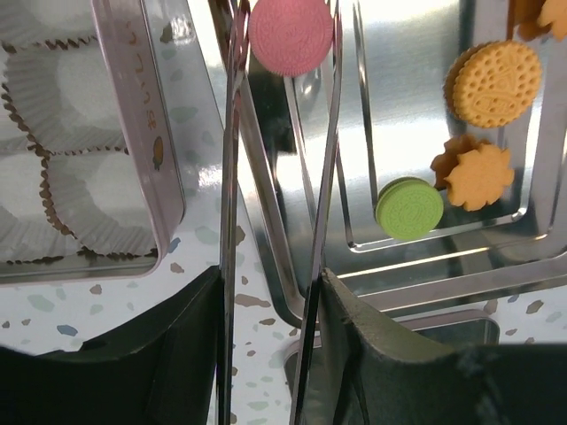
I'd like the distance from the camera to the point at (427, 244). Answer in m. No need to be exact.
0.26
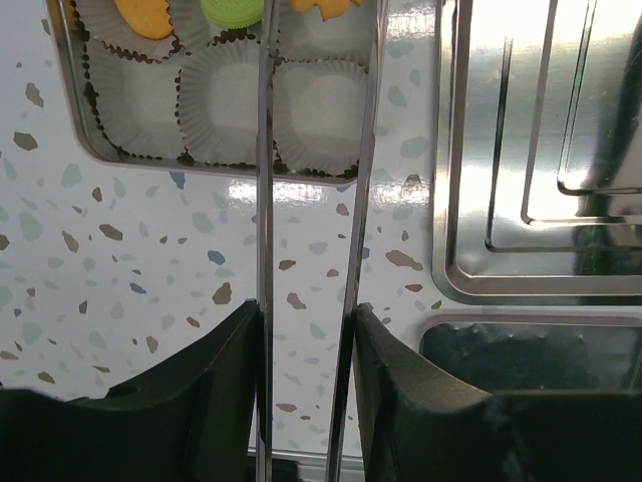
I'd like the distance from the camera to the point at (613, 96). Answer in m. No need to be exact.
0.24
